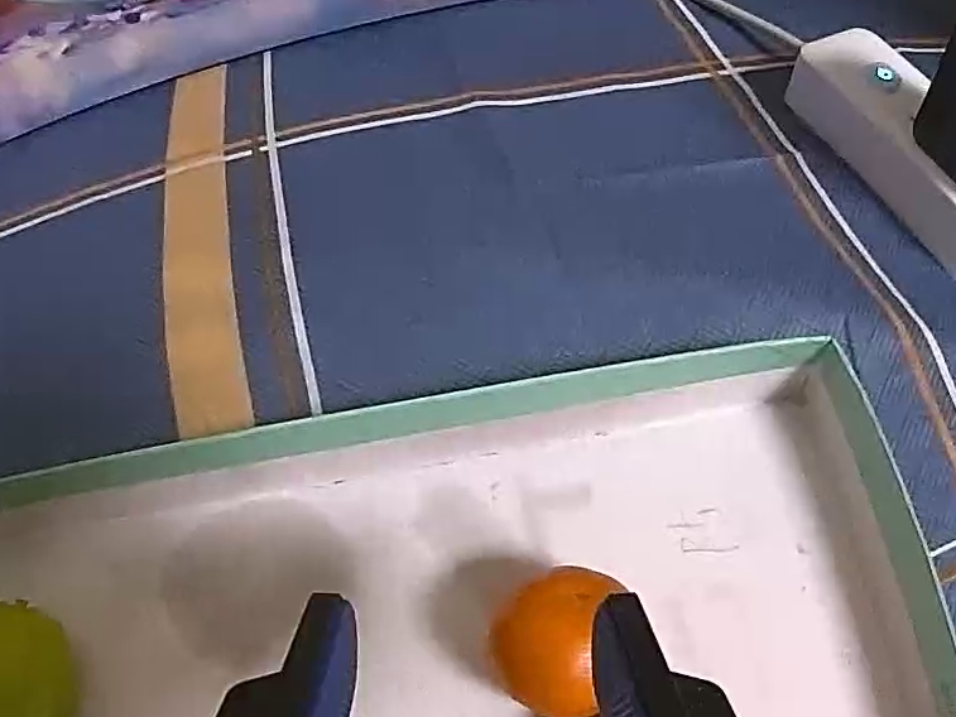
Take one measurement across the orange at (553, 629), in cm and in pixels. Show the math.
True size ≈ 3.5 cm
Opposite edges: (534, 711), (568, 567)
Apparent size = sqrt((568 - 534)^2 + (711 - 567)^2) = 148 px
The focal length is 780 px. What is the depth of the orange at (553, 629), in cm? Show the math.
Distance from the camera = focal length * true size / apparent size = 780 * 3.5 / 148 = 18.4 cm
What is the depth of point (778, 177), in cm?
27.2
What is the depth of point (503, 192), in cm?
27.1
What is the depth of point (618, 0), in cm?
33.1
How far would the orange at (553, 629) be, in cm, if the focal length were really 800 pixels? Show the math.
Distance from the camera = focal length * true size / apparent size = 800 * 3.5 / 148 = 18.9 cm
